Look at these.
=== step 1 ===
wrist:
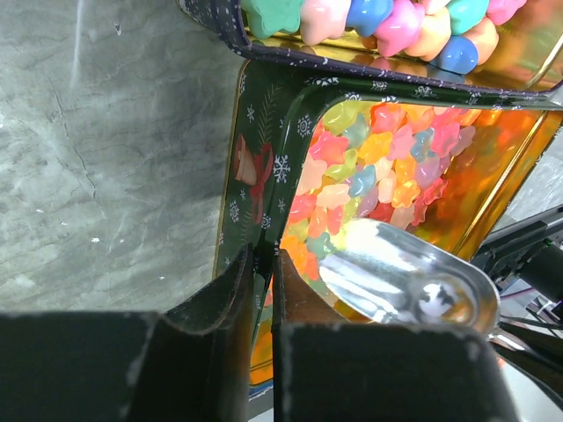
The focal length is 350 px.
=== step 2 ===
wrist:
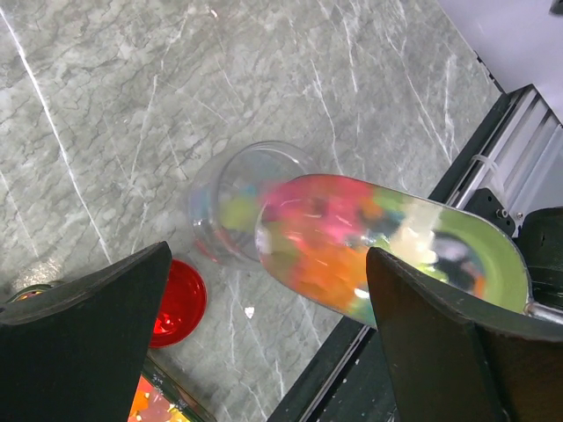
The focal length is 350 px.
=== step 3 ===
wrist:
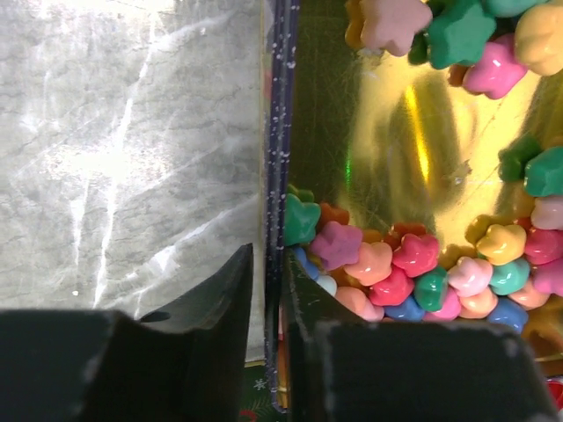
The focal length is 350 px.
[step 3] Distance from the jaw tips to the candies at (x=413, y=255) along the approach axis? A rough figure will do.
The candies at (x=413, y=255): 1 cm.
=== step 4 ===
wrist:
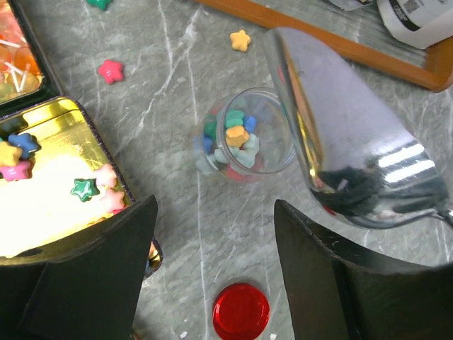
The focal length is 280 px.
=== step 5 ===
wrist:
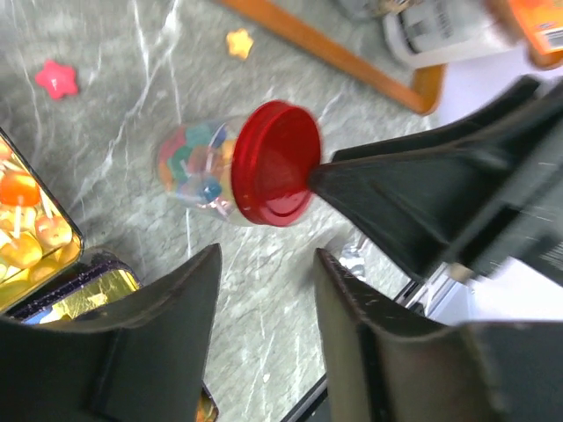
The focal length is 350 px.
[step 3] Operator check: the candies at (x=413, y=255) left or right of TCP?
Going by the photo, right.
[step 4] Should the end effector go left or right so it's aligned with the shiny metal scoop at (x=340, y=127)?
I'd say right.
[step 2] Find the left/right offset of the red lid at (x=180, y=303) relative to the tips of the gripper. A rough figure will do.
Maybe 7 cm to the left.
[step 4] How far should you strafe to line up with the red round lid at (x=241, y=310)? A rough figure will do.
That's 2 cm to the right.
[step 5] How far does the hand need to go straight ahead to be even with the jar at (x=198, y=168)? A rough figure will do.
The jar at (x=198, y=168): 9 cm.
